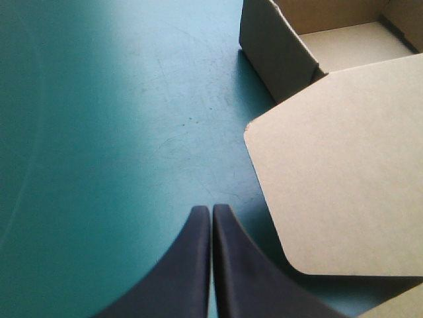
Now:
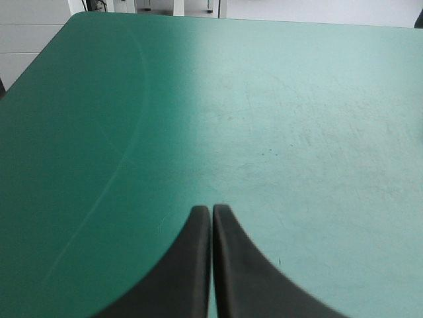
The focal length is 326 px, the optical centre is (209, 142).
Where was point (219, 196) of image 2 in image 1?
[145, 182]
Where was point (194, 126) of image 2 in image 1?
[105, 108]
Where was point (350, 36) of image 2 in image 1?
out of view
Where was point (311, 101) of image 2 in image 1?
[224, 53]
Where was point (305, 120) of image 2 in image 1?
[220, 78]
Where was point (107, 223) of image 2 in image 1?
[26, 244]
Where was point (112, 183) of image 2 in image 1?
[23, 196]
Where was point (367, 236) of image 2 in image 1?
hidden
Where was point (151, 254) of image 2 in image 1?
[82, 265]
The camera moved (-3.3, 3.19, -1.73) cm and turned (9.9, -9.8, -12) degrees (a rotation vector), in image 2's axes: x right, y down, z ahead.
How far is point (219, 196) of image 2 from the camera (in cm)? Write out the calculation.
In image 1: (145, 182)
Lens distortion: small
Without the rotation = (145, 182) rotated by (-9.9, 9.8, 12) degrees = (187, 230)
Shift in y = 230 − 196 = 34 px
Pixels from centre = 230 − 142 = 88 px
Depth = (focal length × move down − pixels from centre × move ahead) / shift = (326 × 3.19 − 88 × (-1.73)) / 34 = (1039.94 − (-152.24)) / 34 = 1192.18 / 34 = 35.1 cm
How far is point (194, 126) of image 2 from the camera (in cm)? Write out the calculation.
In image 1: (105, 108)
Lens distortion: small
Without the rotation = (105, 108) rotated by (-9.9, 9.8, 12) degrees = (167, 150)
Shift in x = 167 − 194 = -27 px
Pixels from centre = 167 − 209 = -42 px
Depth = (focal length × move right − pixels from centre × move ahead) / shift = (326 × (-3.3) − (-42) × (-1.73)) / (-27) = (-1075.8 − 72.66) / (-27) = -1148.46 / (-27) = 42.5 cm
